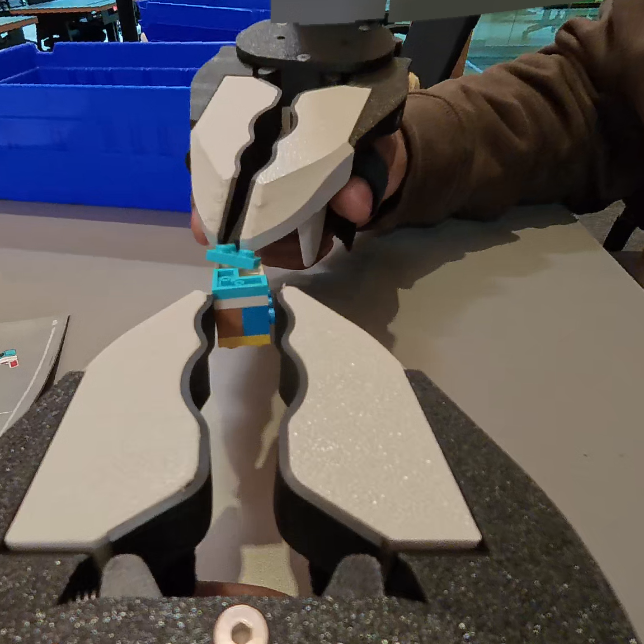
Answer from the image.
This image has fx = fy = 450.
Q: Distance of the spot at (259, 56) from the lens?
A: About 7.8 in
Q: Distance of the spot at (402, 422) from the lens?
A: About 3.4 in
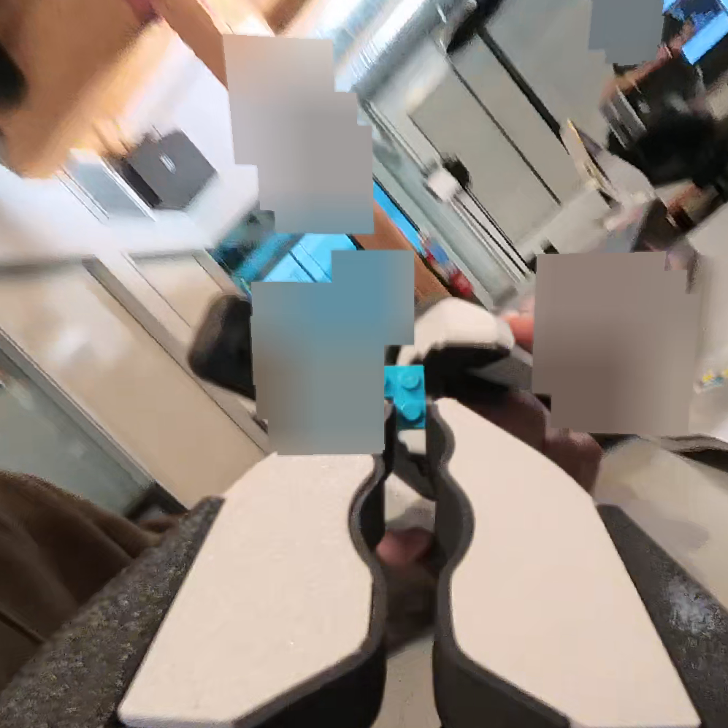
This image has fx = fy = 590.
Q: Distance of the spot at (566, 606) from the lens?
A: About 2.8 in
Q: Distance of the spot at (124, 459) from the lens?
A: About 104.6 in
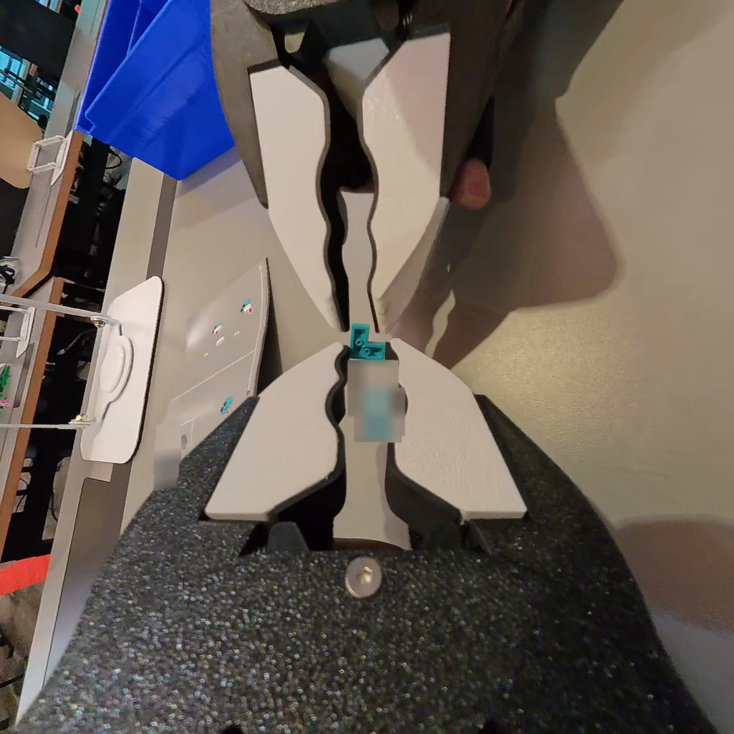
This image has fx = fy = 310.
Q: Distance of the spot at (491, 220) from the lens?
A: About 6.7 in
Q: Distance of the spot at (18, 47) from the lens?
A: About 71.6 in
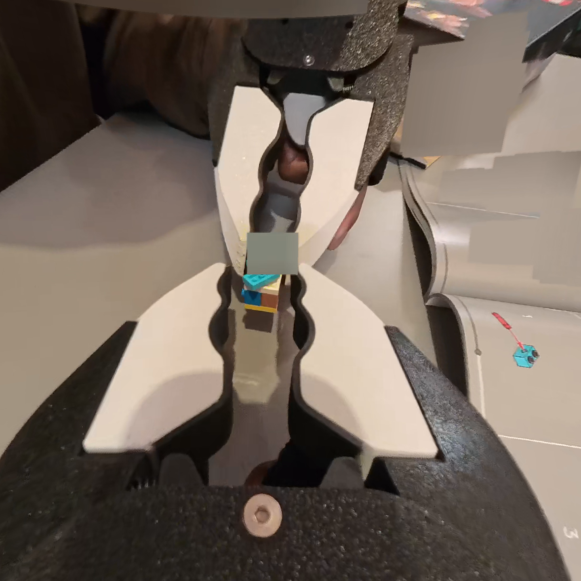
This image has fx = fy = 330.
Q: Distance of the spot at (313, 398) from the lens?
A: About 2.9 in
Q: Distance of the spot at (214, 112) from the lens?
A: About 6.3 in
